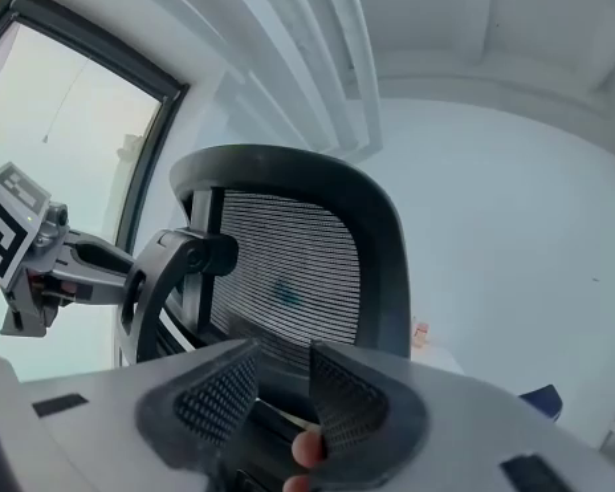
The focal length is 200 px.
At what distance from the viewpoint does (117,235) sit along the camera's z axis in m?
0.591

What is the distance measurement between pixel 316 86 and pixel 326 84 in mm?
72

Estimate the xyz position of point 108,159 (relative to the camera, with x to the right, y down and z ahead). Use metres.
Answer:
(-0.807, -0.363, 0.549)

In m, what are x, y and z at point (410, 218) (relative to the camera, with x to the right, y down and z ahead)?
(0.656, -0.176, 1.220)

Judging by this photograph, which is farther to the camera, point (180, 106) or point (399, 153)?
point (399, 153)

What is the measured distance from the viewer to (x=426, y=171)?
47.68 inches

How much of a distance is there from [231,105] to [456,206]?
135.2 cm

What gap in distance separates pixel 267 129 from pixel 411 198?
986 mm

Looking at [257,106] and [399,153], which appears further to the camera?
[399,153]

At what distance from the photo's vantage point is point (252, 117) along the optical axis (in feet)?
2.924

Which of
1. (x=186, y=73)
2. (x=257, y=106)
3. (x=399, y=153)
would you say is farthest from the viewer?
(x=399, y=153)

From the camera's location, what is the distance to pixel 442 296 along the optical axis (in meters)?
1.079

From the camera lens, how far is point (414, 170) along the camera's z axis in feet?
4.080

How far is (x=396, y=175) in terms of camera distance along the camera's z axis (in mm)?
1286

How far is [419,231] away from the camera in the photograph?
1.187 meters

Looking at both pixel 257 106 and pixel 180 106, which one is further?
pixel 257 106

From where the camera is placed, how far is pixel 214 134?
2.137 ft

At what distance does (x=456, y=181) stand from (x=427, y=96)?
803 mm

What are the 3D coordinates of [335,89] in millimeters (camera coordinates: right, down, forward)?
(173, -839, 923)

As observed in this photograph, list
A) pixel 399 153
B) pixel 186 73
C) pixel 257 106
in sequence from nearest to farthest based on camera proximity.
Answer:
pixel 186 73
pixel 257 106
pixel 399 153

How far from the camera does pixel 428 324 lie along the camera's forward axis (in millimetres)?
1080

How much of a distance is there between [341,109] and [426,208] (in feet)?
2.625

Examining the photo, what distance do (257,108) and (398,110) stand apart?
43.26 inches
